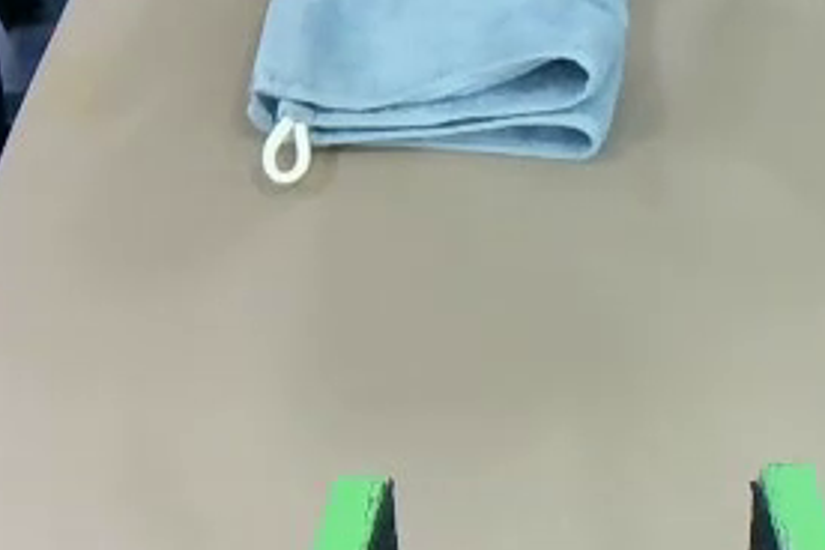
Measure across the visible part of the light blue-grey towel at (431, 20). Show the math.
Physical size ≈ 17.9 cm
Edge pixels: (270, 10), (622, 32)
Size in the image = √((622 − 270)² + (32 − 10)²) = 353 px
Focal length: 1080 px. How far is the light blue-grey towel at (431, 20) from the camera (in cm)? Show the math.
Depth = focal length × physical size ÷ size in the image = 1080 × 17.9 ÷ 353 = 54.8 cm
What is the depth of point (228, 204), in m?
0.490
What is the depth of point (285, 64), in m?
0.513
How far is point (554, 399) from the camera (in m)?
0.443
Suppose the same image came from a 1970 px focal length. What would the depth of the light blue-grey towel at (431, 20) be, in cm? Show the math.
Depth = focal length × physical size ÷ size in the image = 1970 × 17.9 ÷ 353 = 99.9 cm
